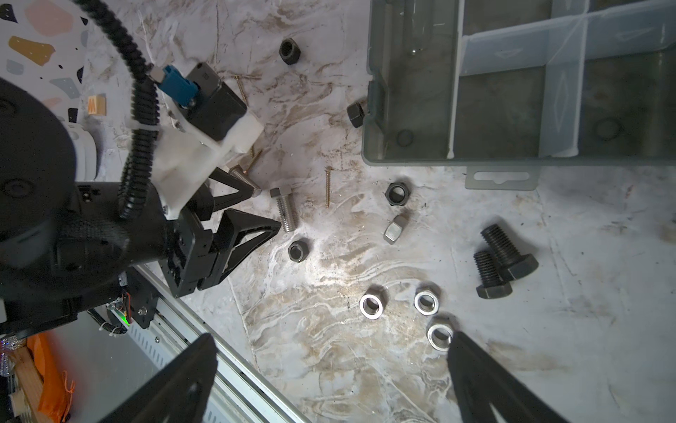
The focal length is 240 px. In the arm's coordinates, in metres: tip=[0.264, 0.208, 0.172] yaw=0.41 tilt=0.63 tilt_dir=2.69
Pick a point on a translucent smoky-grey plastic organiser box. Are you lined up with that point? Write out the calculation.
Translucent smoky-grey plastic organiser box: pixel (515, 84)
Going straight down, the gripper lands at: (398, 263)
Error right in the image ≈ 0.094 m
Error up in the image ≈ 0.143 m
Image right, in the arm's axes = (cos(yaw), sin(yaw)) = (cos(0.41), sin(0.41)) = (0.917, 0.399)
Image up, in the arm's axes = (-sin(yaw), cos(yaw)) = (-0.399, 0.917)
Move = error right * image right + error up * image up = 0.094 * (0.917, 0.399) + 0.143 * (-0.399, 0.917) = (0.029, 0.169) m
Target = tip + move = (0.264, 0.208) + (0.029, 0.169) = (0.293, 0.377) m
Distance to move = sqrt(0.029^2 + 0.169^2) = 0.171 m
Lined up (within 0.02 m)? 0.171 >= 0.02, so no
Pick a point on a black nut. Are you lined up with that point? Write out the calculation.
Black nut: pixel (289, 50)
Going straight down, the gripper lands at: (398, 263)
Error right in the image ≈ -0.118 m
Error up in the image ≈ 0.220 m
Image right, in the arm's axes = (cos(yaw), sin(yaw)) = (cos(0.41), sin(0.41)) = (0.917, 0.399)
Image up, in the arm's axes = (-sin(yaw), cos(yaw)) = (-0.399, 0.917)
Move = error right * image right + error up * image up = -0.118 * (0.917, 0.399) + 0.220 * (-0.399, 0.917) = (-0.196, 0.155) m
Target = tip + move = (0.264, 0.208) + (-0.196, 0.155) = (0.068, 0.363) m
Distance to move = sqrt((-0.196)^2 + 0.155^2) = 0.250 m
Lined up (within 0.02 m)? 0.250 >= 0.02, so no
